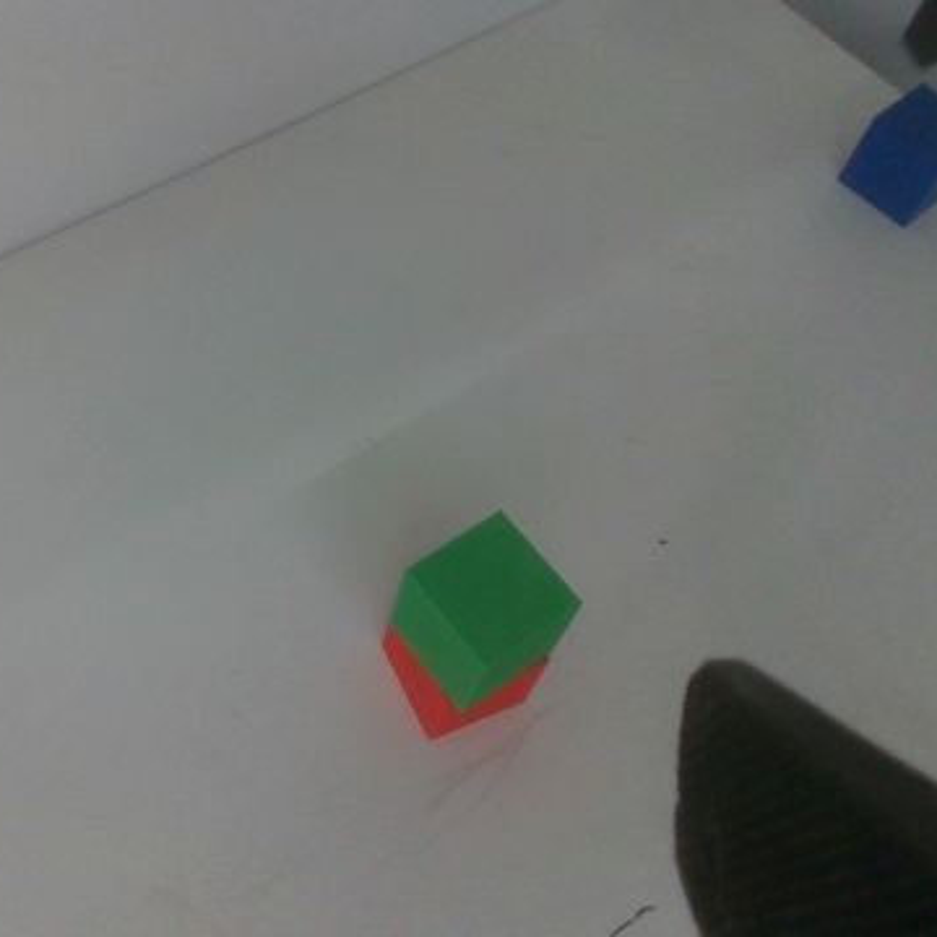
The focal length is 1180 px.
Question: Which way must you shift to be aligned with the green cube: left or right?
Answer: Right

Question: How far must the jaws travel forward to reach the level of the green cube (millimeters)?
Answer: About 308 mm

